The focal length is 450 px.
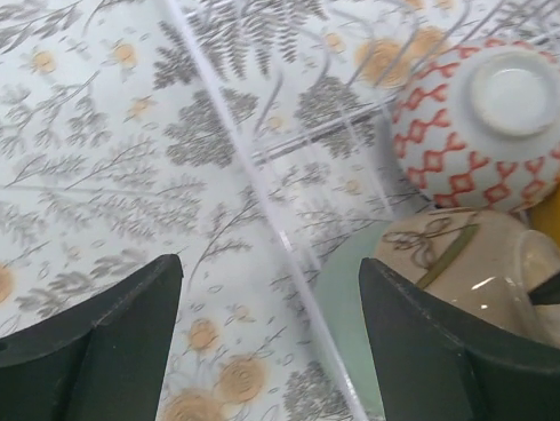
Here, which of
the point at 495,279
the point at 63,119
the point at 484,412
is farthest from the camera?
the point at 63,119

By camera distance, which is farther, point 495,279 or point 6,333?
point 6,333

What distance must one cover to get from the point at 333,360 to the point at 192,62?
0.23m

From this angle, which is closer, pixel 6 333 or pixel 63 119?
pixel 6 333

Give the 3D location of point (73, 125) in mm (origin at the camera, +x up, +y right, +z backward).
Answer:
(60, -146, -313)

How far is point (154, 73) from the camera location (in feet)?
1.07

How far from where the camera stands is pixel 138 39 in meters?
0.33

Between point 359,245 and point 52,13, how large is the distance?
280mm

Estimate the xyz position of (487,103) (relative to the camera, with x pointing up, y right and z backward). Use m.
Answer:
(0.058, 0.114, -0.246)

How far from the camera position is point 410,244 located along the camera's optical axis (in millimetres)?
226

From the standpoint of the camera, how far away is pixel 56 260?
29.6 cm

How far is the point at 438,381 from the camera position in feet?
0.27

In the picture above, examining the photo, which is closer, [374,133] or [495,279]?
[495,279]

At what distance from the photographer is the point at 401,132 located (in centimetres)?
28.6

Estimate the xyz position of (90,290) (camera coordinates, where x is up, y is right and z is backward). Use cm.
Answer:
(-5.3, -12.6, -29.4)

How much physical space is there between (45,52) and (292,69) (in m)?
0.18

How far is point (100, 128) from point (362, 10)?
21.7 cm

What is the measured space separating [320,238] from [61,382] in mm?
254

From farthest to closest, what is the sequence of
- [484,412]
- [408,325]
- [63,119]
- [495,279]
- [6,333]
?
[63,119]
[6,333]
[495,279]
[408,325]
[484,412]

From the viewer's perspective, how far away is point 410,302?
10.2cm

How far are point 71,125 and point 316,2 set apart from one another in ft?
0.67

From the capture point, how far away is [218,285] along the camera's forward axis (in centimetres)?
30.2

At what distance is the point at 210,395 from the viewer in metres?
0.29
